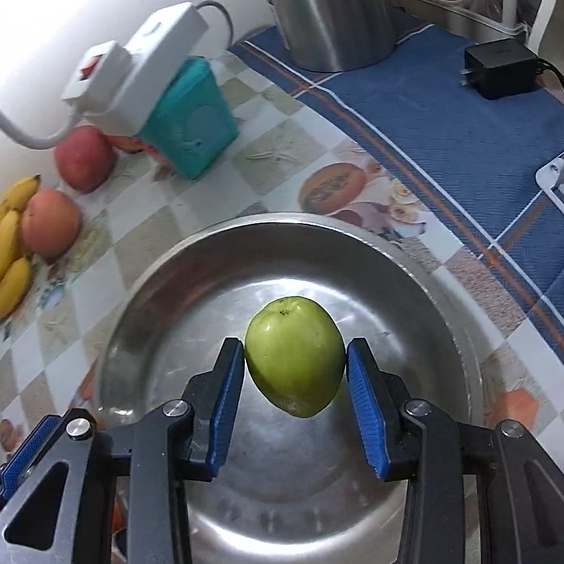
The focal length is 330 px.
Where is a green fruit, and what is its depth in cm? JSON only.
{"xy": [294, 343], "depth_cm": 10.8}
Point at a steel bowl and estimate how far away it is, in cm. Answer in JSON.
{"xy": [294, 511], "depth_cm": 15.1}
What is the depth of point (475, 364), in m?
0.131
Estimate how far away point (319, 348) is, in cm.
10.9
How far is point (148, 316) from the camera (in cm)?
20.6
